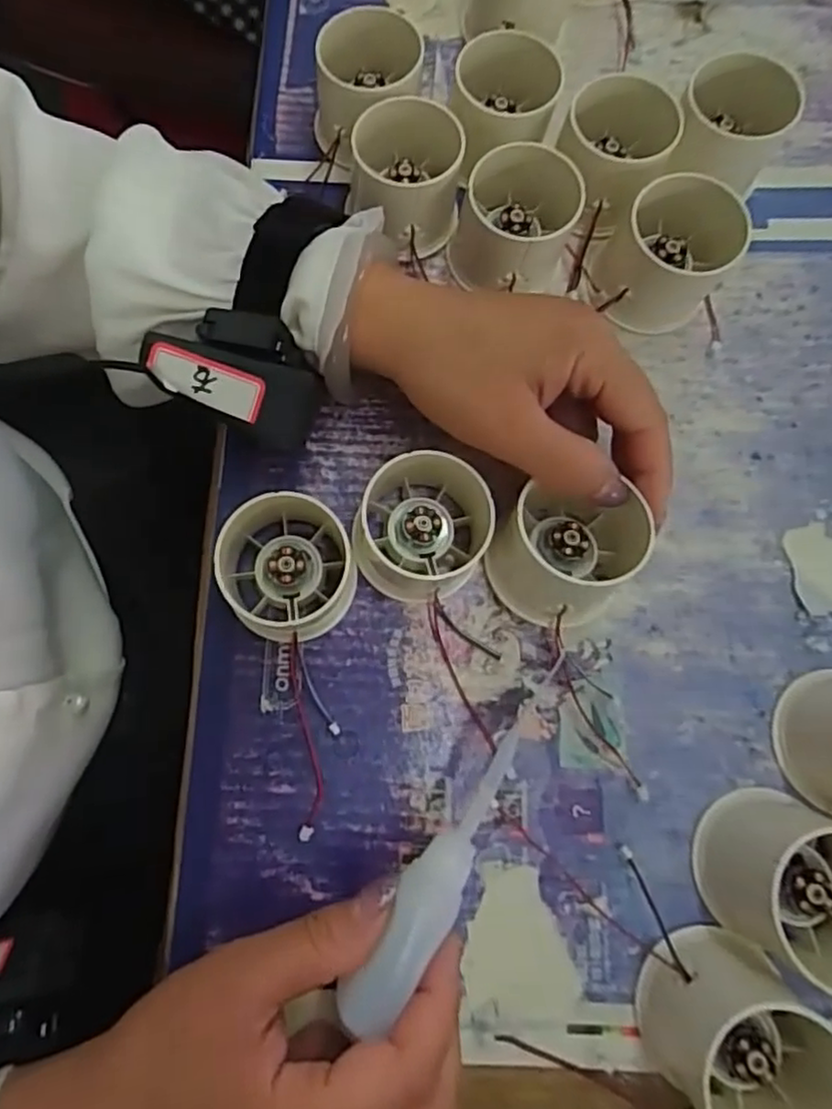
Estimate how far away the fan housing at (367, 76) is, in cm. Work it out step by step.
Edge pixels: (349, 8), (347, 169)
Real size ≈ 8.1 cm
Size in the image = √((349 - 347)² + (169 - 8)²) = 161 px
Focal length ≈ 670 px
Distance from the camera = focal length × real size / size in the image = 670 × 8.1 / 161 = 33.7 cm
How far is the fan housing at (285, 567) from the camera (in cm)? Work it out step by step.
Edge pixels: (285, 491), (285, 643)
Real size ≈ 6.3 cm
Size in the image = 643 - 491 = 152 px
Distance from the camera = focal length × real size / size in the image = 670 × 6.3 / 152 = 27.8 cm
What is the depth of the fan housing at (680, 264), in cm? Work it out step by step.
Edge pixels: (726, 186), (612, 323)
Real size ≈ 8.3 cm
Size in the image = √((726 - 612)² + (323 - 186)²) = 178 px
Distance from the camera = focal length × real size / size in the image = 670 × 8.3 / 178 = 31.2 cm
